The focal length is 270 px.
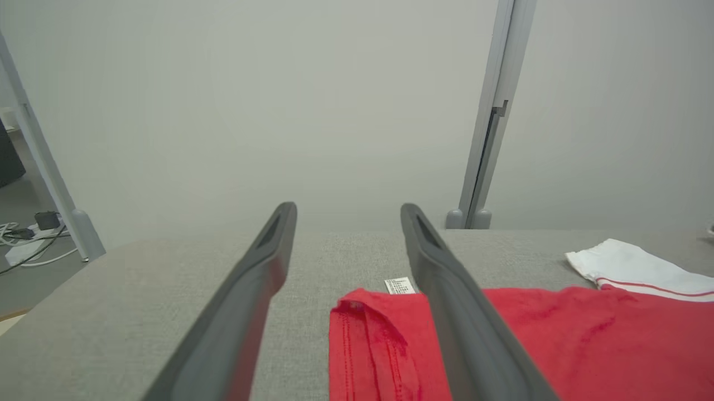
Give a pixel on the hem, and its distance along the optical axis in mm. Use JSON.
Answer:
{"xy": [368, 346], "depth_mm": 218}

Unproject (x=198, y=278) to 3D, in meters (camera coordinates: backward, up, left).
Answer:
(-0.302, -0.100, 0.177)

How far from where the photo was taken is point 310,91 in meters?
0.56

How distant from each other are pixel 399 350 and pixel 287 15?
55.5 cm

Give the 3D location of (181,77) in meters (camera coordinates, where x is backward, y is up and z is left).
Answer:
(-0.549, 0.229, 0.357)

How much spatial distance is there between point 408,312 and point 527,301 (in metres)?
0.11

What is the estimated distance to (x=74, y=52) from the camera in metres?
0.53

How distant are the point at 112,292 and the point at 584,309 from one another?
0.47 metres

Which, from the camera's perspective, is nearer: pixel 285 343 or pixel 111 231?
pixel 285 343

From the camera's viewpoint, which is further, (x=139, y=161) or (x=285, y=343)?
(x=139, y=161)

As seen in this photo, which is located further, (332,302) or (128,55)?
(128,55)

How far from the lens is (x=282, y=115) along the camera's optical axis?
58.5 centimetres

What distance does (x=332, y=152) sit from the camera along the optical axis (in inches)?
24.47

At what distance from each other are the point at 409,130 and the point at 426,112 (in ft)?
0.17

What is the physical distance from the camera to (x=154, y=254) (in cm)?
35.1

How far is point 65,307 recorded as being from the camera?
271 millimetres

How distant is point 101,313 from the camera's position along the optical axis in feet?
0.85

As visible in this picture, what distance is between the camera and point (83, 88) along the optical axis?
1.836ft
